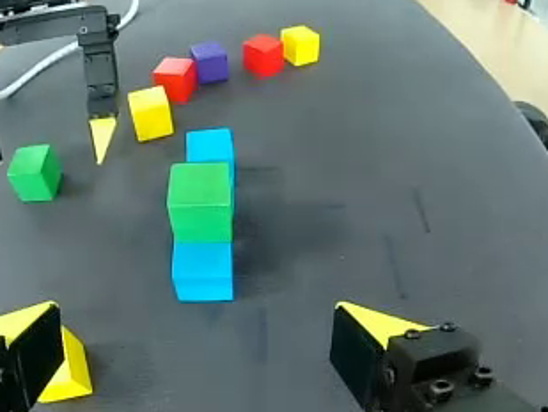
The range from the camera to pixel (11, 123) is 11.9 inches.
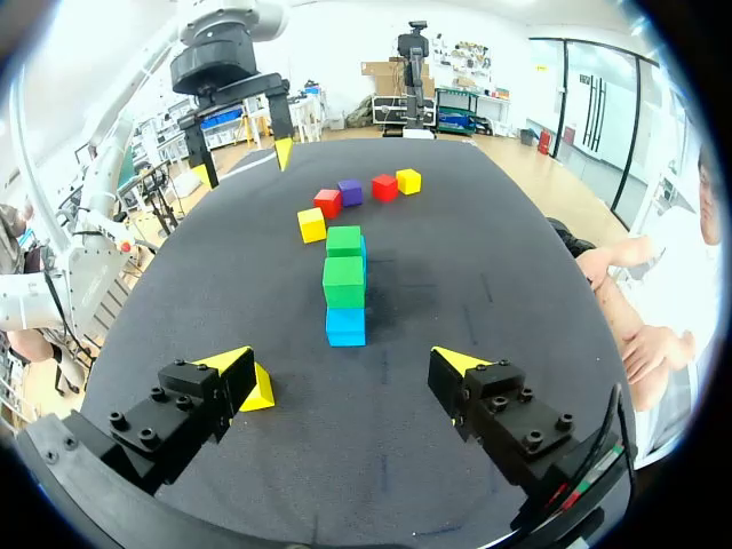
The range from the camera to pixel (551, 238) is 10.8 inches.
